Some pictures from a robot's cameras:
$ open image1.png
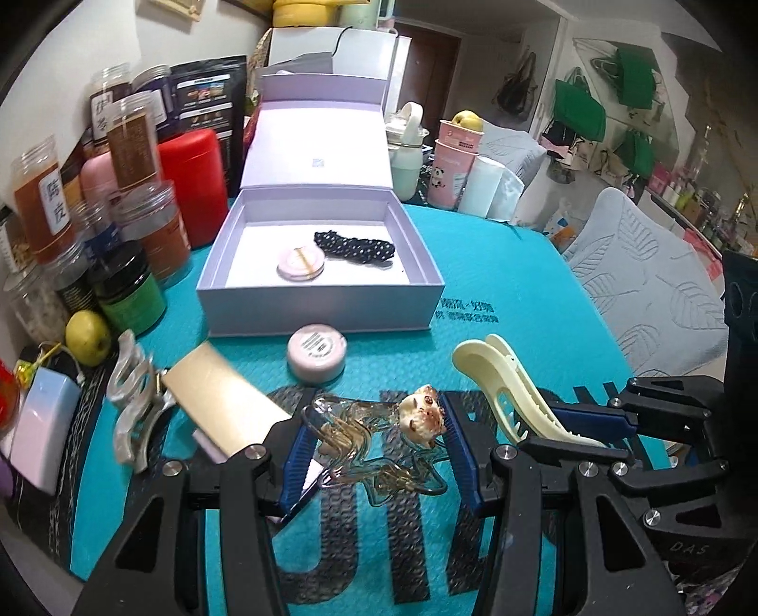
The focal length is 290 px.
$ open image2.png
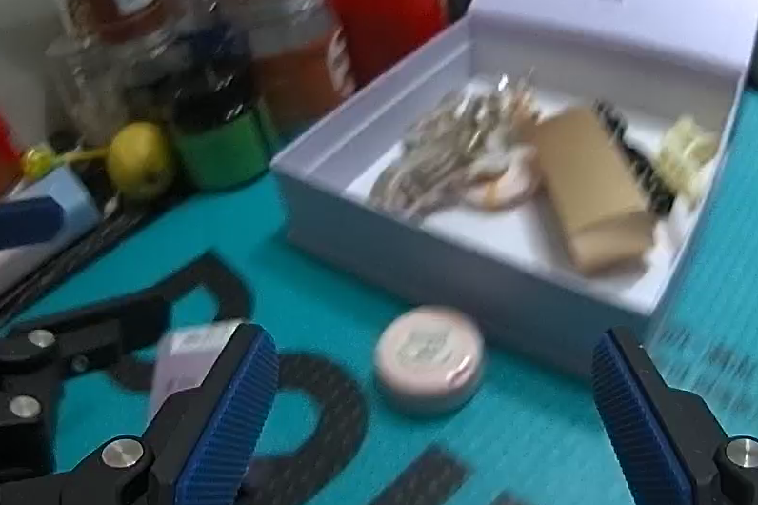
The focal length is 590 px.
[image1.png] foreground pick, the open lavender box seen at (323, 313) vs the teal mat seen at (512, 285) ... the open lavender box
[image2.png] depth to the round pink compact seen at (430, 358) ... 10.0 inches
